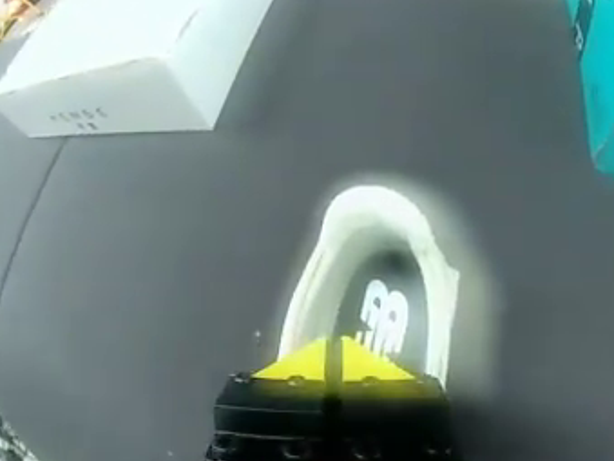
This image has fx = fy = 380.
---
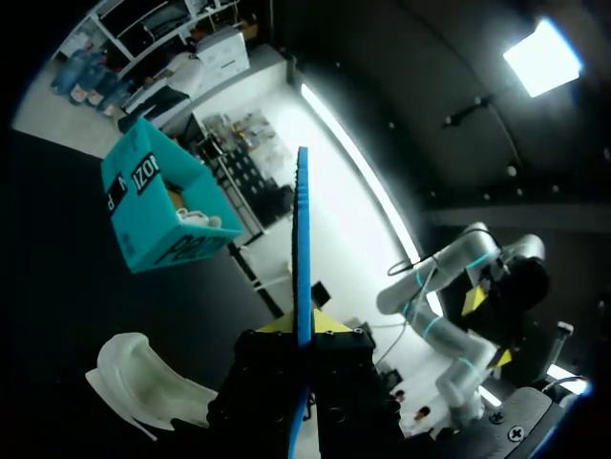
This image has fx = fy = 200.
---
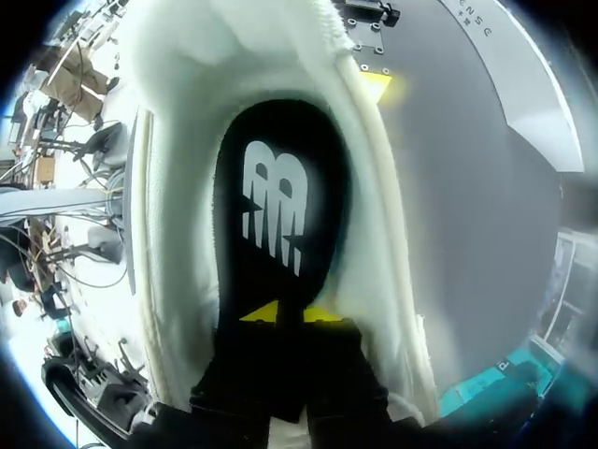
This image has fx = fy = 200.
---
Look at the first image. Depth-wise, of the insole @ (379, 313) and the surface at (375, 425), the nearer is the surface at (375, 425).
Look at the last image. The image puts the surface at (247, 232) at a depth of 9.2 cm.
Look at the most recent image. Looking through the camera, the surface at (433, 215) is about 11.6 cm away.
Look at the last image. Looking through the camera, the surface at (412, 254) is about 12.0 cm away.
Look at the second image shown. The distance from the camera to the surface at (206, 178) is 65.6 cm.
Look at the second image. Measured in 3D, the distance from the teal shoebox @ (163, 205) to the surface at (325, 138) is 347.3 cm.
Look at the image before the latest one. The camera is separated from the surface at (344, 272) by 325.3 cm.
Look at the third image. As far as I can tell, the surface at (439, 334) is 12.6 cm from the camera.
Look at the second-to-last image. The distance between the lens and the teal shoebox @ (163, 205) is 26.4 cm.
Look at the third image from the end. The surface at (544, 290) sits 22.9 cm from the camera.
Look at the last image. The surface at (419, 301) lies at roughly 12.4 cm from the camera.
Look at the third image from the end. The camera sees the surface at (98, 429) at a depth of 27.7 cm.
